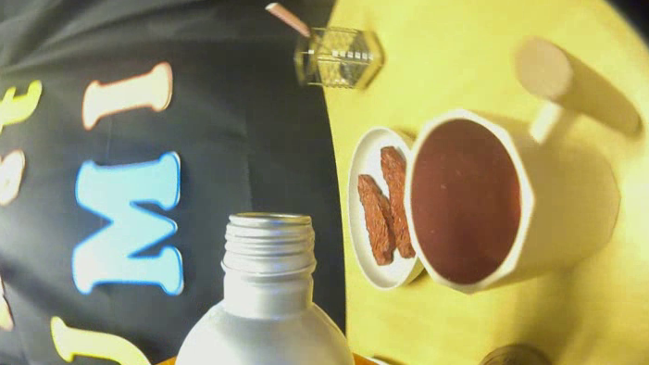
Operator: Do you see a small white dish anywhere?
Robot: yes
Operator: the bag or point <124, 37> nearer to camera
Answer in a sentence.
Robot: I don't see the bag anywhere in the frame.
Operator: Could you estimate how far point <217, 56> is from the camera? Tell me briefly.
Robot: Estimated at 69.6 cm.
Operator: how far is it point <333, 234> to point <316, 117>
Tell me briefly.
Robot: 30.1 cm or so.
